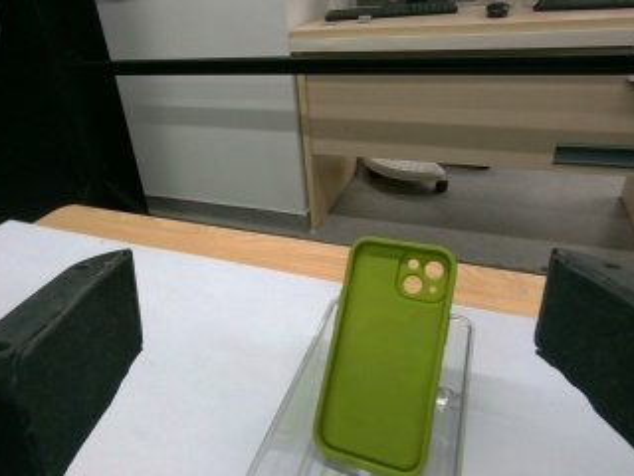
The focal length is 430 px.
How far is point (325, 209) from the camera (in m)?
1.837
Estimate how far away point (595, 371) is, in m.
0.079
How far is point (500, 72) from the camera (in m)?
0.922
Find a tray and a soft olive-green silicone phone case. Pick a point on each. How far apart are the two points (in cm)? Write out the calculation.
Tray: pixel (288, 455), depth ~ 28.0 cm
Soft olive-green silicone phone case: pixel (373, 431), depth ~ 28.5 cm
Offset in the image plane ~ 5.8 cm
Depth offset = 28.5 - 28.0 = 0.5 cm
Straight-line distance = sqrt(offset in the image plane**2 + depth offset**2) = sqrt(5.8**2 + 0.5**2) = 5.8 cm
